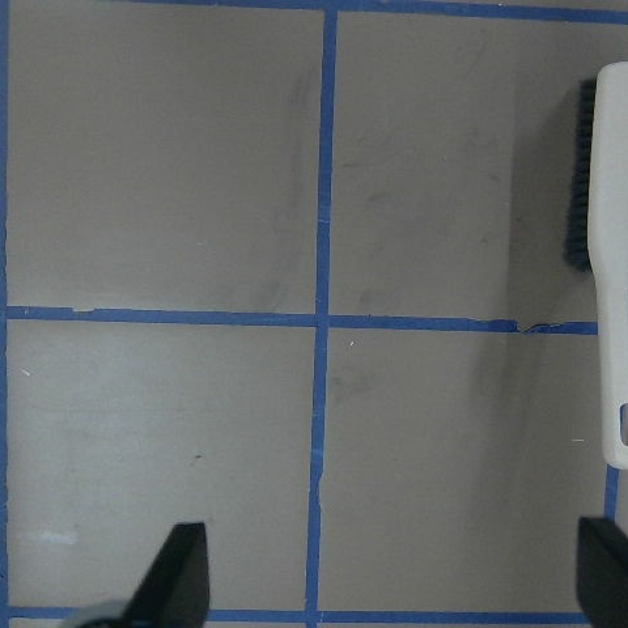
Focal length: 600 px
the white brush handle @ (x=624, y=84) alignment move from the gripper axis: Right 7 inches, up 8 inches.
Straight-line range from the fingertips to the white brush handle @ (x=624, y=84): 15 inches.
